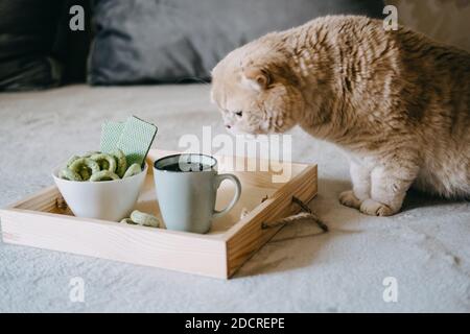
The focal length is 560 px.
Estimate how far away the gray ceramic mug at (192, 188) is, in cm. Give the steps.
Edges: (155, 191), (241, 191)
Real size ≈ 14.8 cm
Size in pixels = 241 - 155 = 86 px
Depth = focal length * real size / size in pixels = 560 * 14.8 / 86 = 96.4 cm
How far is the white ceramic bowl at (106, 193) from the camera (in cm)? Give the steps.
Edges: (53, 178), (147, 170)
Real size ≈ 16.8 cm
Size in pixels = sqrt((147 - 53)^2 + (178 - 170)^2) = 94 px
Depth = focal length * real size / size in pixels = 560 * 16.8 / 94 = 100.1 cm
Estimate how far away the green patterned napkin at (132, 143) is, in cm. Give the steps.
Edges: (102, 127), (150, 149)
Real size ≈ 10.4 cm
Size in pixels = sqrt((150 - 102)^2 + (149 - 127)^2) = 53 px
Depth = focal length * real size / size in pixels = 560 * 10.4 / 53 = 109.9 cm
